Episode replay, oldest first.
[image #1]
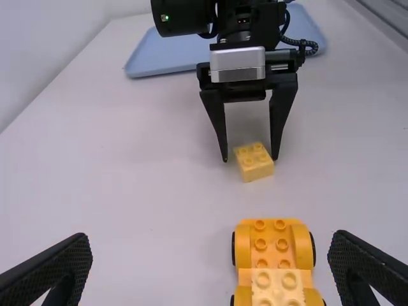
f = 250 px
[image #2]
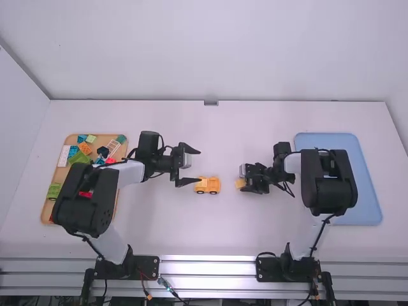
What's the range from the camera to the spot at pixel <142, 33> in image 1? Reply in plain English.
26.0 in, roughly.

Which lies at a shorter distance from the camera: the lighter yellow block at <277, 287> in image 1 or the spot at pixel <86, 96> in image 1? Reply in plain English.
It's the lighter yellow block at <277, 287> in image 1.

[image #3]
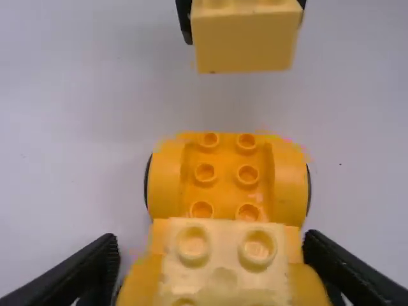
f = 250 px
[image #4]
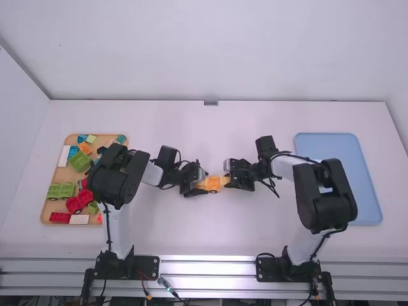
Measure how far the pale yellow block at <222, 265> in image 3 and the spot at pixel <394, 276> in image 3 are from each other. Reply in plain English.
Around 3.1 in.

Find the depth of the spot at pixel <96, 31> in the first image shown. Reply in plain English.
Its depth is about 28.8 in.

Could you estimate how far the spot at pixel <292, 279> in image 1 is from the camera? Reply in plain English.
That's 6.2 in.

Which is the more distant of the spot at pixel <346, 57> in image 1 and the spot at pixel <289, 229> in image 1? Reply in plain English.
That would be the spot at pixel <346, 57> in image 1.

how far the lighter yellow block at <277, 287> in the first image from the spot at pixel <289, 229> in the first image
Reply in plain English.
2.1 in or so.

